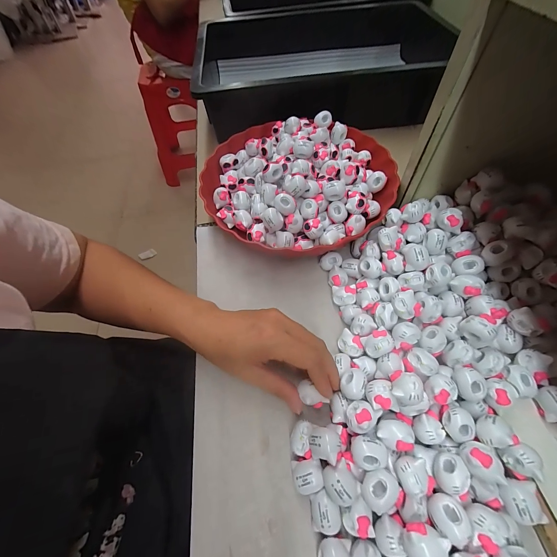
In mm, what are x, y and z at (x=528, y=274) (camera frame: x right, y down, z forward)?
(234, -4, 246)

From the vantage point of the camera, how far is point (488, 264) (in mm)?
249

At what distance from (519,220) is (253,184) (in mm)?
278

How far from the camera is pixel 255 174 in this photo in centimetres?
33.4

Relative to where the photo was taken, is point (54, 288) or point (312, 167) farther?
point (312, 167)

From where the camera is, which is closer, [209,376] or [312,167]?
[209,376]

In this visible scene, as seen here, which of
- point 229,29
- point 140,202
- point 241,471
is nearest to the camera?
point 241,471

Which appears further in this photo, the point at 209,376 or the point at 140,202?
the point at 140,202

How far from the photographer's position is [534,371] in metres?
0.21

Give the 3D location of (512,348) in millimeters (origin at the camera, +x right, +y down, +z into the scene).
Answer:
(200, 60, 226)

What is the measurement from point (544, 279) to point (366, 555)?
0.862 feet

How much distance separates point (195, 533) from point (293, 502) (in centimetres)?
7.4

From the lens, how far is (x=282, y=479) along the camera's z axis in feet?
0.69

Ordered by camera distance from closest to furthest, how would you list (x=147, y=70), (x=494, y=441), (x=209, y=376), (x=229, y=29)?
(x=494, y=441)
(x=209, y=376)
(x=229, y=29)
(x=147, y=70)

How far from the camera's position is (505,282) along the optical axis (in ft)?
0.82

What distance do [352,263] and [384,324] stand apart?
79 mm

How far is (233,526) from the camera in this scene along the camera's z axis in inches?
7.71

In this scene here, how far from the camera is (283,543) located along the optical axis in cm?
19.1

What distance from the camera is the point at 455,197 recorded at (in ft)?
0.94

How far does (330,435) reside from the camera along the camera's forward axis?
195 mm

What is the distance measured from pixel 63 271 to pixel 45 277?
0.02 metres

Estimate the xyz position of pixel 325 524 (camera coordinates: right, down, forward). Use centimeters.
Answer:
(3.3, 17.0, 18.2)

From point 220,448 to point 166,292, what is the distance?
0.15m
